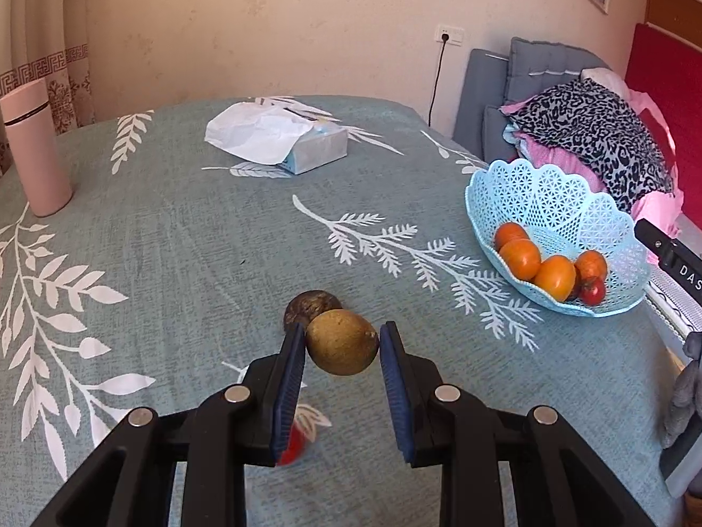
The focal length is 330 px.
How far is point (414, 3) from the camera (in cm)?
112.8
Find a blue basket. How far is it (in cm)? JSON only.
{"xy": [565, 219], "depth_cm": 32.9}
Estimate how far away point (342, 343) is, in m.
0.114
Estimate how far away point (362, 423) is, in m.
0.175
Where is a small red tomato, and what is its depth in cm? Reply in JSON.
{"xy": [592, 291], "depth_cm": 23.2}
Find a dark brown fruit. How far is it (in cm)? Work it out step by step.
Location: (308, 303)
Edge pixels: (283, 323), (331, 294)
Span in the image = √((331 − 283)² + (323 − 294)²) = 56 px
Actual span ≈ 3.8 cm
Depth = focal length × actual span ÷ span in the image = 330 × 3.8 ÷ 56 = 22.4 cm
